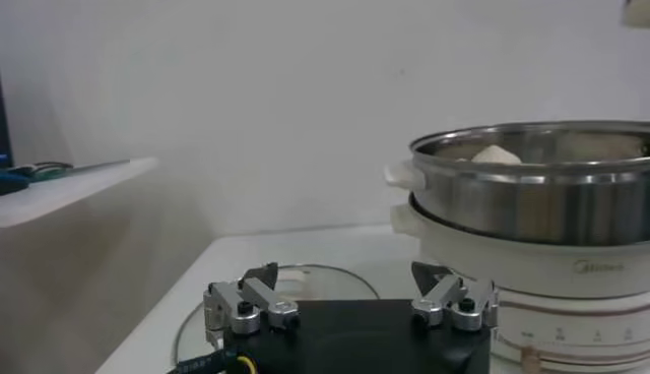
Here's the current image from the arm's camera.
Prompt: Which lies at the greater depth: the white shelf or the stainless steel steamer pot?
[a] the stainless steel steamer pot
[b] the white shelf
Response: b

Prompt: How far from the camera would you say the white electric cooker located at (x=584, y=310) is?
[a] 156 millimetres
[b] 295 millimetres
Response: b

